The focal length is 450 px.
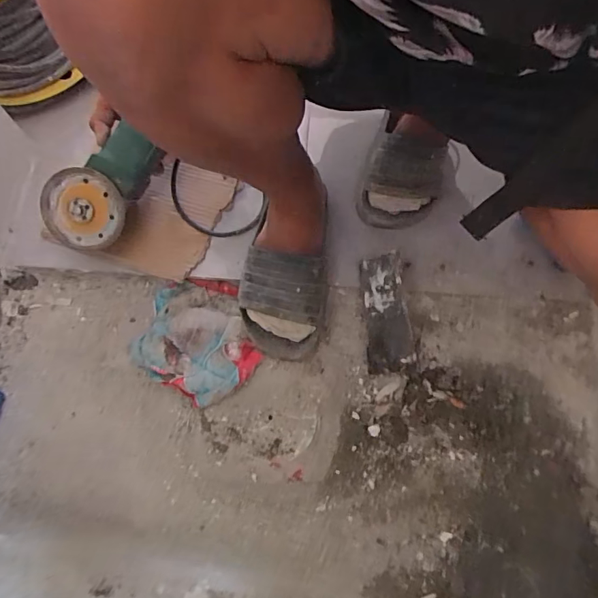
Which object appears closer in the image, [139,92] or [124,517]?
[139,92]

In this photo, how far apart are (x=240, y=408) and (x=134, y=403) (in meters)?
0.139

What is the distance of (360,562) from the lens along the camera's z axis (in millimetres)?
481

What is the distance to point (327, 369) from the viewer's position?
1.746 feet

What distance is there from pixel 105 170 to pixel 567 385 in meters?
0.603

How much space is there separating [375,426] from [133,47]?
0.447m

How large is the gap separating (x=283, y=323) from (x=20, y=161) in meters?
0.420

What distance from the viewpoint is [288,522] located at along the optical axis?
497mm

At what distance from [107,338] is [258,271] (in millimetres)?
221

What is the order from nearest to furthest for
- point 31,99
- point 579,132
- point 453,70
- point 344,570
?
point 579,132 → point 453,70 → point 344,570 → point 31,99

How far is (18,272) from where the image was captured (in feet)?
1.882

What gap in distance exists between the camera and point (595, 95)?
339 mm

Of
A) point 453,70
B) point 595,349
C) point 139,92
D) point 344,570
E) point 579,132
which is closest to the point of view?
point 139,92

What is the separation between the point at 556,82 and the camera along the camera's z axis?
1.143 ft

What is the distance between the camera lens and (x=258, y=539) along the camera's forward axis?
1.609 feet

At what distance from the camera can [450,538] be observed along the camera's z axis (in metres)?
0.488

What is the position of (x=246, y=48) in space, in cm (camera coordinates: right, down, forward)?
(-2.8, -13.6, 24.4)

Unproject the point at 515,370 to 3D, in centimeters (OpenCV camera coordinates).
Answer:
(26.4, 8.7, 54.9)

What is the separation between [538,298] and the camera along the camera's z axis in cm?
55.8

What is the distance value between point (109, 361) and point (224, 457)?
0.195 meters

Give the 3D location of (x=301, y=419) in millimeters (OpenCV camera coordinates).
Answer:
(3, 138, 512)

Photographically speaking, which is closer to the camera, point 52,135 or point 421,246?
point 421,246
